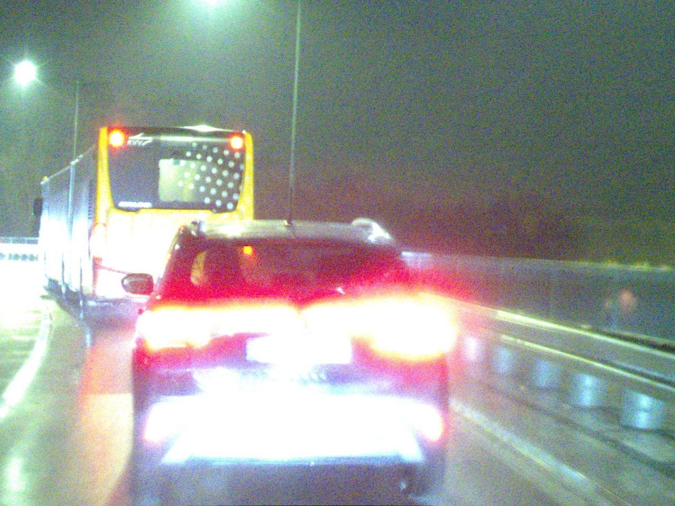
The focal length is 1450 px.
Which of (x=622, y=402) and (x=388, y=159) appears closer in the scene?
(x=388, y=159)

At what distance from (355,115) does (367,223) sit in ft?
1.73

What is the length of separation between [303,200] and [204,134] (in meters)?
15.2

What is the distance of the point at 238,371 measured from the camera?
6875mm

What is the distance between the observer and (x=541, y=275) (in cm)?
2241

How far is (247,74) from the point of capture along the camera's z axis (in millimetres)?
6797

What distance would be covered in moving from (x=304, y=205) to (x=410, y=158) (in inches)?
22.8

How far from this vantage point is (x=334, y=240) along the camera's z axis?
7.11 meters

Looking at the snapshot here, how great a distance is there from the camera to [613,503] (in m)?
8.09

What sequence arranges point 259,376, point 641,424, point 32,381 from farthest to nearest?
1. point 32,381
2. point 641,424
3. point 259,376

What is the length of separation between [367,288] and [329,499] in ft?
3.32

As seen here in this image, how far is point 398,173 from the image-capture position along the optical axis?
6919 mm

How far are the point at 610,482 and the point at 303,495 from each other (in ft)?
8.10

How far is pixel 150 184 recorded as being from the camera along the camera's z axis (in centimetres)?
2186

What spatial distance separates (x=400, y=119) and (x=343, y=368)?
3.97 ft

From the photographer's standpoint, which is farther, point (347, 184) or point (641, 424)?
point (641, 424)

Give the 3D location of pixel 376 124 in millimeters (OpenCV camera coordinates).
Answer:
(184, -611, 6901)

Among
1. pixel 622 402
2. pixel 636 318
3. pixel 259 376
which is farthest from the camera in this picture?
pixel 636 318

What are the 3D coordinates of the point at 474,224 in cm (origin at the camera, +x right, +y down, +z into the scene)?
(67, -14, 706)

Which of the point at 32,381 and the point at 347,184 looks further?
the point at 32,381

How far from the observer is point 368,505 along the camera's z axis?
6868 mm

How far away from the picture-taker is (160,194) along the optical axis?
2191 centimetres

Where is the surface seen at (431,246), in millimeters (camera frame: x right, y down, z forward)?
(460, -34, 7086)
